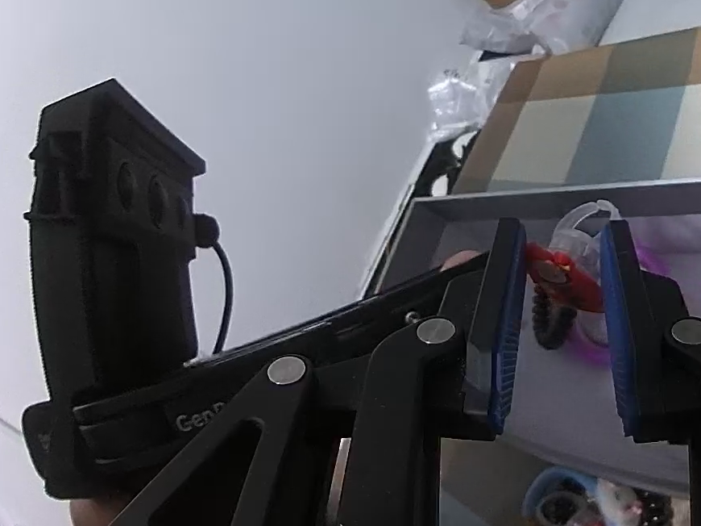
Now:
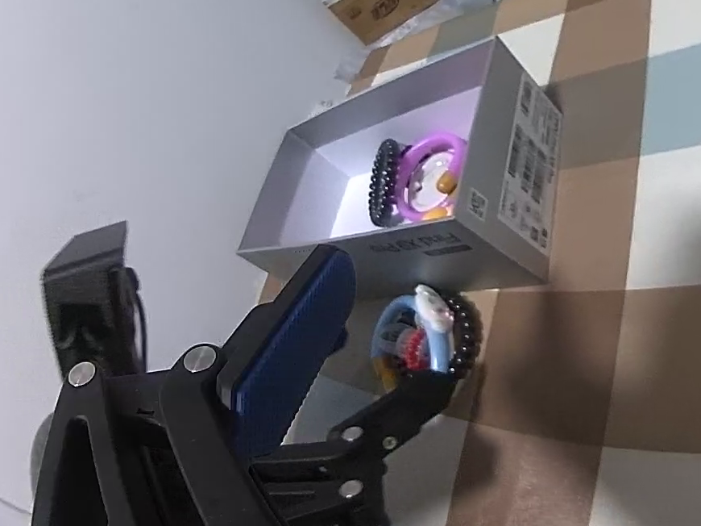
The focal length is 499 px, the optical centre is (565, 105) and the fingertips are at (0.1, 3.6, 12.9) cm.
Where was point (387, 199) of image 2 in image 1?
[565, 321]
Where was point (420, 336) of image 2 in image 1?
out of view
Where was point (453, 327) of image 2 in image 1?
[639, 525]
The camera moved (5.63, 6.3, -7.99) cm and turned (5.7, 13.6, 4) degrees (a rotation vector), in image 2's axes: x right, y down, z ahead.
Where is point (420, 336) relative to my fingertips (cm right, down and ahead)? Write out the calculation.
Match in image 1: out of view, so can't triangulate
Depth ≈ 19.5 cm
Right of the camera ≈ -6.3 cm
Down from the camera ≈ 10.1 cm
From the fingertips = (right, down, depth) − fingertips = (-6.3, 10.1, 19.5) − (0.1, 3.6, 12.9) = (-6.4, 6.5, 6.6) cm
Would closing now pinch that exact spot? no
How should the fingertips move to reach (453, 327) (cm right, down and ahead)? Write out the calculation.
Match in image 1: (639, 525)
Lens distortion: too large to triangulate
Depth ≈ 20.2 cm
Right of the camera ≈ -5.0 cm
Down from the camera ≈ 9.9 cm
From the fingertips = (right, down, depth) − fingertips = (-5.0, 9.9, 20.2) − (0.1, 3.6, 12.9) = (-5.1, 6.3, 7.3) cm
Would closing now pinch that exact spot? no
